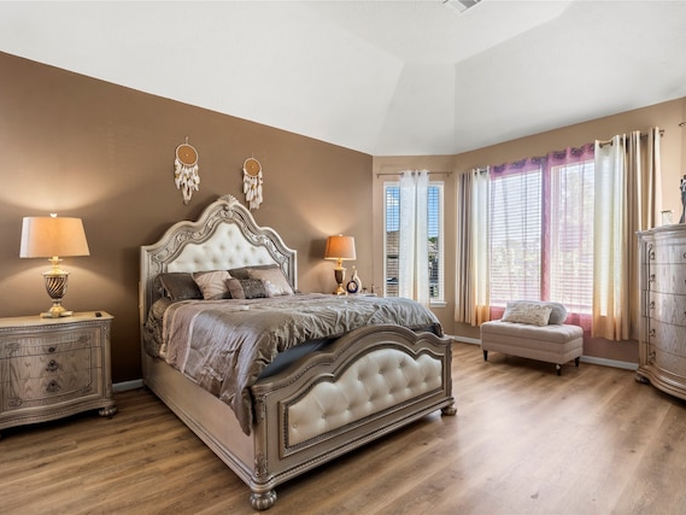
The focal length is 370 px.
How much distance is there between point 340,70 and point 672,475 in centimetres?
429

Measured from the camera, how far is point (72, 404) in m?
2.69

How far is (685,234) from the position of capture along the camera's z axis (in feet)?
9.61

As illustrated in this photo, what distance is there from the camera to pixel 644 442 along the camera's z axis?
235 cm

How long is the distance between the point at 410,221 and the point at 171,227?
3.21 metres

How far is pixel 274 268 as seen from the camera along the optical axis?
12.9ft

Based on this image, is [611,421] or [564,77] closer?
[611,421]

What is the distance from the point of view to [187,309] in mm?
2688

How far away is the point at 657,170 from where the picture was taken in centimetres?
373

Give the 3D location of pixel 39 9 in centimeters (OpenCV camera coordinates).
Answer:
(-224, -183, 280)

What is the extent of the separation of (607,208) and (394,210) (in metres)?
2.63

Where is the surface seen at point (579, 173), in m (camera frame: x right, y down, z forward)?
(2.77, -0.99, 4.34)

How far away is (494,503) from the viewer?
69.8 inches

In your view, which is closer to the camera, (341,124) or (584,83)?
(584,83)

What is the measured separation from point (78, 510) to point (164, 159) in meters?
2.90

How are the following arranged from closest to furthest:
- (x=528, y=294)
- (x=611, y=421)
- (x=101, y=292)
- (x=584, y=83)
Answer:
(x=611, y=421), (x=101, y=292), (x=584, y=83), (x=528, y=294)

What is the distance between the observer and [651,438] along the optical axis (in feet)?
7.85

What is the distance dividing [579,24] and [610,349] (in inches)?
131

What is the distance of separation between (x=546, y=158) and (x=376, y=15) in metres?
2.72

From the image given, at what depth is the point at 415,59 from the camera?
421 cm

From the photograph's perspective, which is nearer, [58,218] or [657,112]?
[58,218]

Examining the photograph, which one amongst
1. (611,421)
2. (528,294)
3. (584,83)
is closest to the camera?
(611,421)

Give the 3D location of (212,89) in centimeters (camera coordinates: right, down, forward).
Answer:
(-131, -169, 380)
